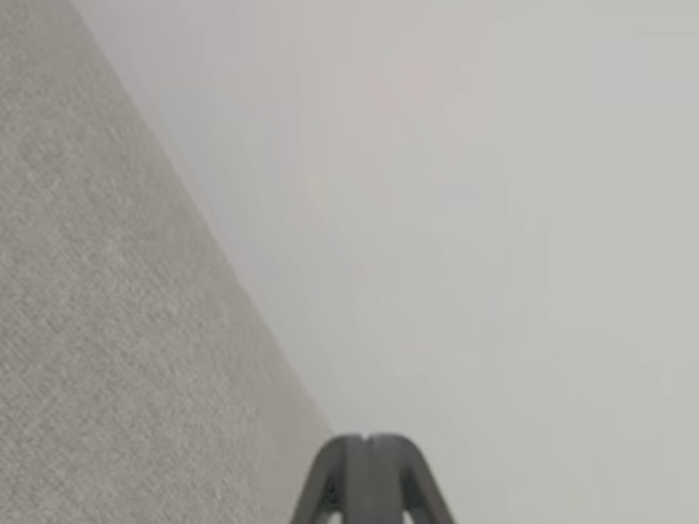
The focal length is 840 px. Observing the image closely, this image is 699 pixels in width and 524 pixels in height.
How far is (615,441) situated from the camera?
68.0 cm

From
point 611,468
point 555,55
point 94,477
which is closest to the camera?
point 94,477

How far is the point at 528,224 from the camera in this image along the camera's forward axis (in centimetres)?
58.6

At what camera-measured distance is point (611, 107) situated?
53.4 centimetres

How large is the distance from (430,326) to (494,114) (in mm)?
174

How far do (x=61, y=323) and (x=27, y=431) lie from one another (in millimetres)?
41

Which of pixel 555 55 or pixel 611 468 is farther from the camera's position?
pixel 611 468

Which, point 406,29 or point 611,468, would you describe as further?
point 611,468

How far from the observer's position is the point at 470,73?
1.755 ft

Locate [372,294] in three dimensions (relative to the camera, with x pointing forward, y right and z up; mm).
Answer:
(623, 14, -24)

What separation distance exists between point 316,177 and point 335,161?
1.7cm

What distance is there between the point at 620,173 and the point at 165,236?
1.107 ft

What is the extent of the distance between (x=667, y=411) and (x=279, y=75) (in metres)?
0.402

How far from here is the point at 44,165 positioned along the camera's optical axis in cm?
27.8

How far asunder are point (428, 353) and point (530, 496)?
0.607 ft

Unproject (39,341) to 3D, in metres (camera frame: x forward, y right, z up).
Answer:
(0.240, -0.091, -0.023)

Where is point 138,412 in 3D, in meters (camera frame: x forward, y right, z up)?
(0.270, -0.070, -0.050)

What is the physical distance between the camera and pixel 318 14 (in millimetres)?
524

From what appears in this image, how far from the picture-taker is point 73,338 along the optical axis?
255 millimetres

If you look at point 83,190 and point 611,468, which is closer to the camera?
point 83,190

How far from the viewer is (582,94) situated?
1.743 ft

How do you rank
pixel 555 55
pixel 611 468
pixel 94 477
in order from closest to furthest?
pixel 94 477, pixel 555 55, pixel 611 468

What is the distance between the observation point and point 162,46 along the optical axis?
1.765 ft
